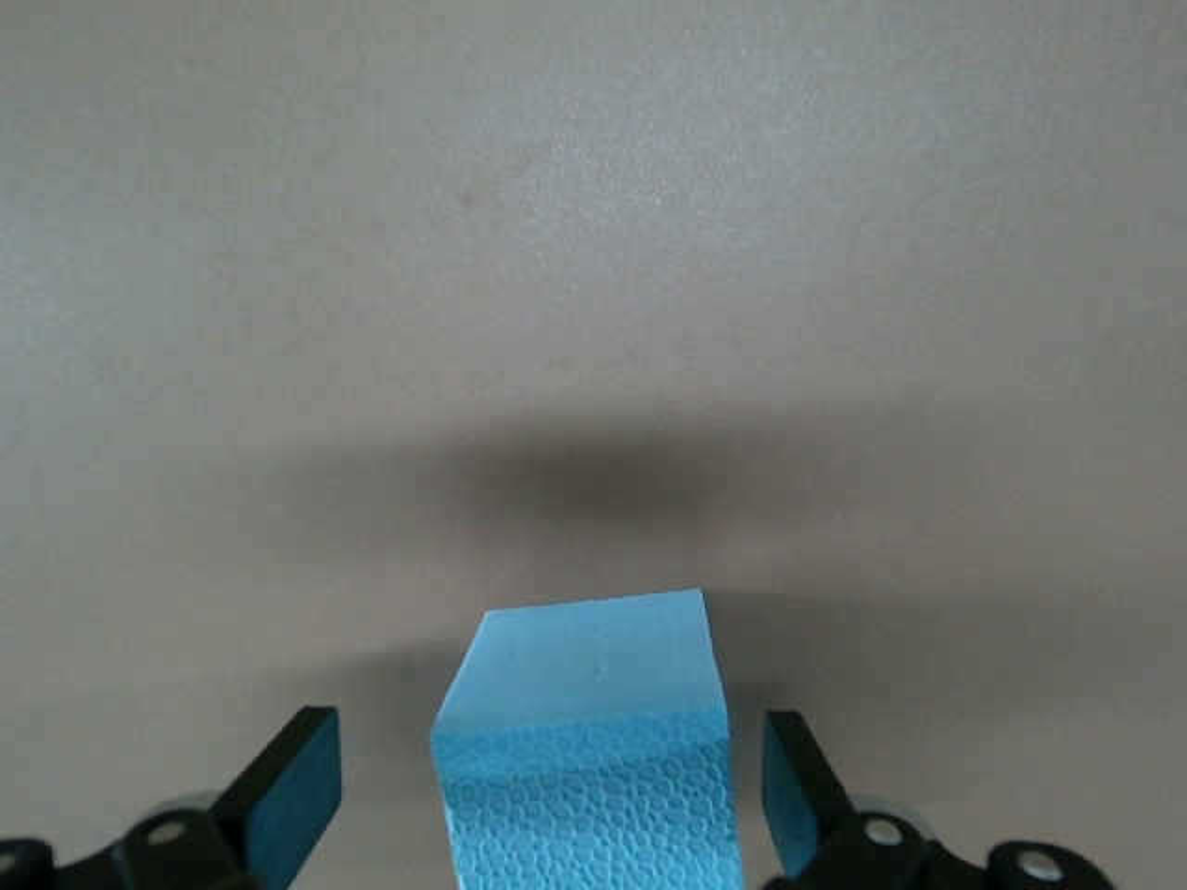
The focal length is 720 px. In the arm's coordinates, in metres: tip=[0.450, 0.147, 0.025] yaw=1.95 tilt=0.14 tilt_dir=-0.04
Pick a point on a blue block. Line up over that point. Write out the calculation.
Blue block: at (590, 751)
Where the gripper would land: (554, 724)
Gap right in the picture ~ 0.010 m
Gap up in the picture ~ 0.015 m, ignoring height (the point only appears below the landing spot because of the viewpoint)
Picture right, in the arm's axes = (cos(yaw), sin(yaw)) = (cos(1.95), sin(1.95)) = (-0.370, 0.929)
Picture up, in the arm's axes = (-sin(yaw), cos(yaw)) = (-0.929, -0.370)
Move = gap right * picture right + gap up * picture up = 0.010 * (-0.370, 0.929) + 0.015 * (-0.929, -0.370) = (-0.018, 0.004) m
New position = tip + move = (0.450, 0.147) + (-0.018, 0.004) = (0.432, 0.151) m
Distance to move = sqrt((-0.018)**2 + 0.004**2) = 0.018 m
Lined up before the move (within 0.02 m)? 0.018 < 0.02, so yes
